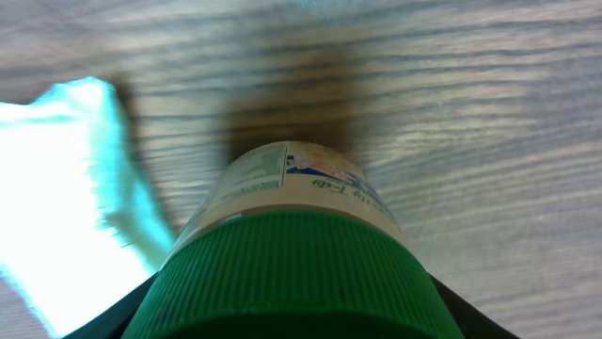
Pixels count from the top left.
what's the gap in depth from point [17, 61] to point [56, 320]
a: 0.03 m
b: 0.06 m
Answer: a
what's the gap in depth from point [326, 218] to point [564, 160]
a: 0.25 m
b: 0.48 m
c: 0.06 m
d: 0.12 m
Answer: c
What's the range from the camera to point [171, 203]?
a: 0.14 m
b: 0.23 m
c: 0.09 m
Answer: a
